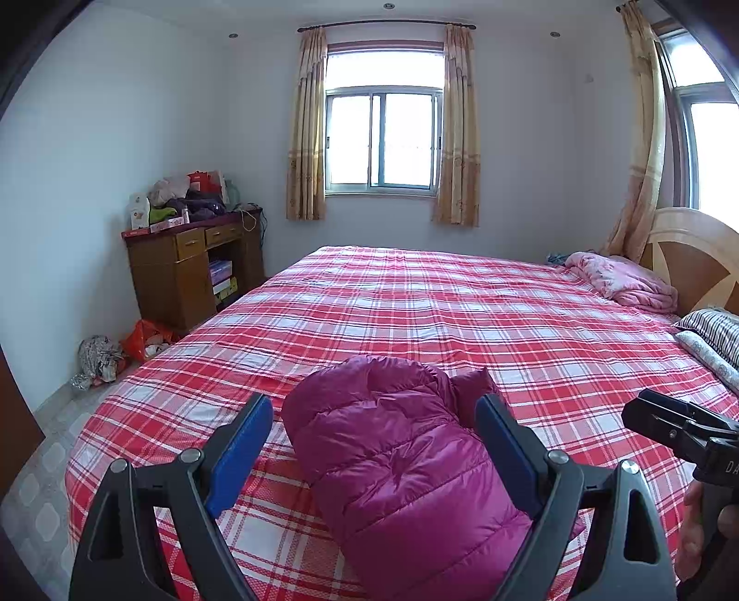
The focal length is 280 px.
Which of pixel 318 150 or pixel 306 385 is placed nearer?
pixel 306 385

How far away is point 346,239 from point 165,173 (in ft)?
5.516

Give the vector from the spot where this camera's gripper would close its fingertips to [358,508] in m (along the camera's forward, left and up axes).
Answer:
(0.058, 0.010, -0.116)

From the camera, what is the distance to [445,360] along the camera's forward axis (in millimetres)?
543

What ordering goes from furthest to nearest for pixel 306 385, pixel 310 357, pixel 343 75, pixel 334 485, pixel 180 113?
pixel 343 75, pixel 180 113, pixel 310 357, pixel 306 385, pixel 334 485

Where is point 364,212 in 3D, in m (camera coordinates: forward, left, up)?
(2.276, 0.060, 0.879)

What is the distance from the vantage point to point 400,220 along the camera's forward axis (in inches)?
88.72

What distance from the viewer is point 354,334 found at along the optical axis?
2.070 feet

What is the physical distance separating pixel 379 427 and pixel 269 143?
2.648 m

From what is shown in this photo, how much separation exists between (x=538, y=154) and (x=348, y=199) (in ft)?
5.568

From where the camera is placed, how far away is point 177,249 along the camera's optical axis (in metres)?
1.391

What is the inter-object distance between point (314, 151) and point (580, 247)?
2.421 m

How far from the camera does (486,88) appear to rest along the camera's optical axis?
1654mm

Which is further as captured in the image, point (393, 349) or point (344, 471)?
point (393, 349)

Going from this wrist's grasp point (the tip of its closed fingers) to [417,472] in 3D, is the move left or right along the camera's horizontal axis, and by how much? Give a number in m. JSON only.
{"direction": "right", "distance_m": 0.039}

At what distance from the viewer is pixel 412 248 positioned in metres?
2.327

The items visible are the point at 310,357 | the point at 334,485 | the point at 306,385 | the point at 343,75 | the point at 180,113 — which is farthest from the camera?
the point at 343,75

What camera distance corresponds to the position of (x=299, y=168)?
209.7cm

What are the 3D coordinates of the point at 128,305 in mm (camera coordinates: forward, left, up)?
(1475, 1722, 87)

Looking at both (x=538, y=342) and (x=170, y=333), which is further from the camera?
(x=170, y=333)

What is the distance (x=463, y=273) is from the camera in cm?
113.2

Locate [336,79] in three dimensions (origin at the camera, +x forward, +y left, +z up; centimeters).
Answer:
(185.7, 31.4, 211.7)

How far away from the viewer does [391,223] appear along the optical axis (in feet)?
7.476

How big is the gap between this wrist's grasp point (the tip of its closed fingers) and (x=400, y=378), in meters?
0.193

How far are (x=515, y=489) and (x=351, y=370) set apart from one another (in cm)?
24.5

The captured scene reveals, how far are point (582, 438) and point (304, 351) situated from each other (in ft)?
1.734

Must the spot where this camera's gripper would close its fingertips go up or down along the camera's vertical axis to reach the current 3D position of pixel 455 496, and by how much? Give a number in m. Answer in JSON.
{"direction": "down", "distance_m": 0.109}
